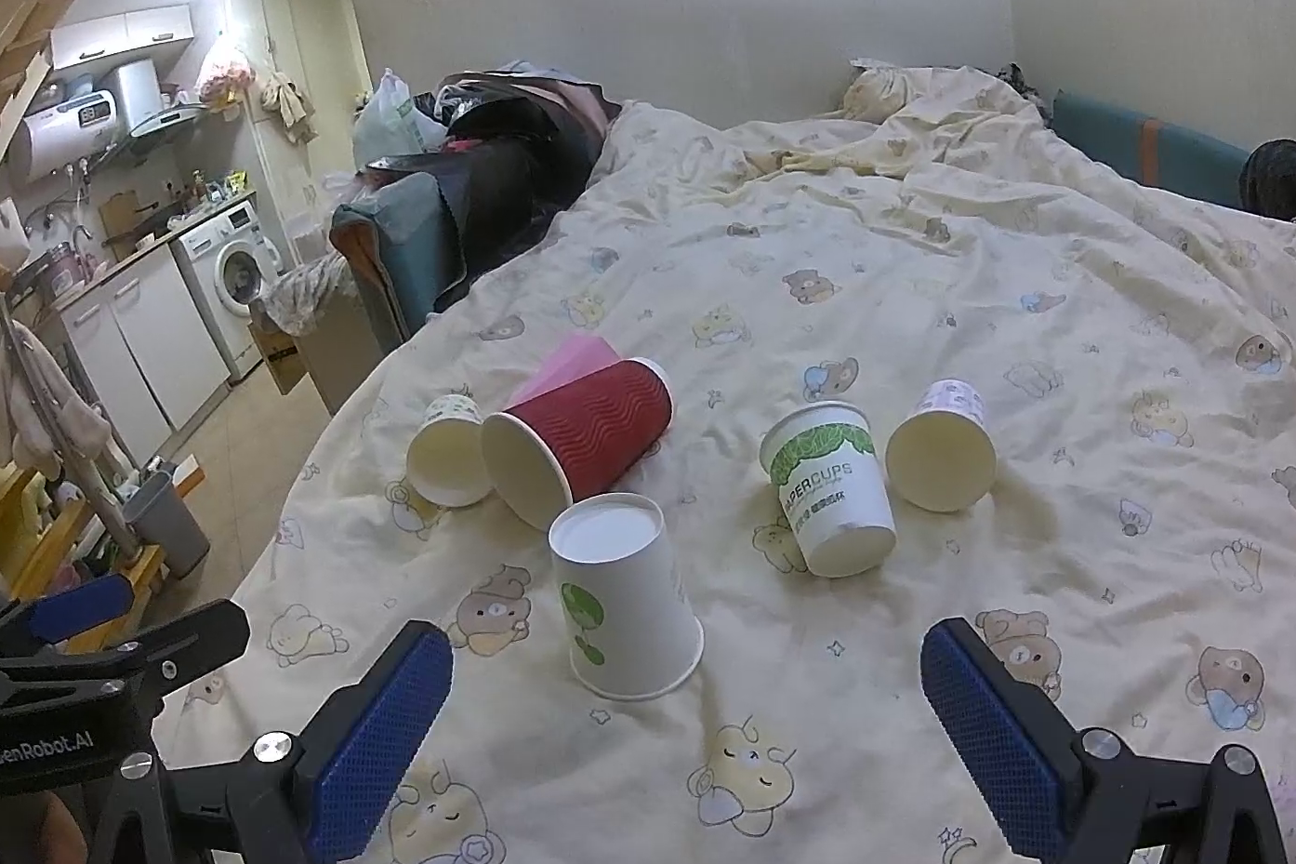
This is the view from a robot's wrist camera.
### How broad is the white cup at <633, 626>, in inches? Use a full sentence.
A gripper closing on the white cup at <633, 626> needs an opening of about 2.2 in.

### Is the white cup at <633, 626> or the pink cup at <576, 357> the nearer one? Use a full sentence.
In this photo, of the white cup at <633, 626> and the pink cup at <576, 357>, the one closer to the camera is the white cup.

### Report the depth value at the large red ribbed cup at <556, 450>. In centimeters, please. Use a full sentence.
The depth of the large red ribbed cup at <556, 450> is 32.9 cm.

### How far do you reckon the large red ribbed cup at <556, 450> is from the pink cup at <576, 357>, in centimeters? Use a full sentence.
From the large red ribbed cup at <556, 450> to the pink cup at <576, 357> it is 13.1 cm.

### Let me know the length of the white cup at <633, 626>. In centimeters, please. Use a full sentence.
The real-world length of the white cup at <633, 626> comes to approximately 10.3 cm.

